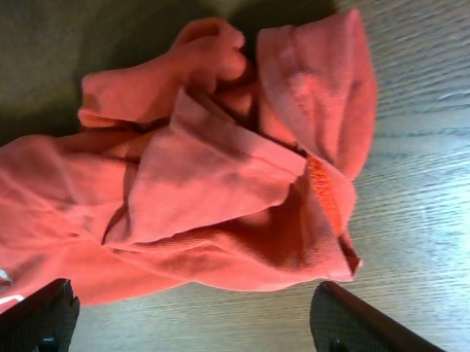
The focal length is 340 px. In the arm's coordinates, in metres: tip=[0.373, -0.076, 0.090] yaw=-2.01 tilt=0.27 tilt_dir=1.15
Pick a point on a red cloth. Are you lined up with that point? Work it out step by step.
Red cloth: pixel (194, 191)
Where the gripper would land: (232, 193)
Error right in the image ≈ -0.017 m
Error up in the image ≈ -0.001 m
Image right, in the arm's axes = (cos(yaw), sin(yaw)) = (cos(-2.01), sin(-2.01)) = (-0.425, -0.905)
Image up, in the arm's axes = (-sin(yaw), cos(yaw)) = (0.905, -0.425)
Move = error right · image right + error up · image up = -0.017 · (-0.425, -0.905) + (-0.001) · (0.905, -0.425) = (0.006, 0.016) m
Goal = tip + move = (0.373, -0.076) + (0.006, 0.016) = (0.379, -0.060) m
Length of the move = √(0.006² + 0.016²) = 0.017 m
Lined up (within 0.02 m)? 0.017 < 0.02, so yes
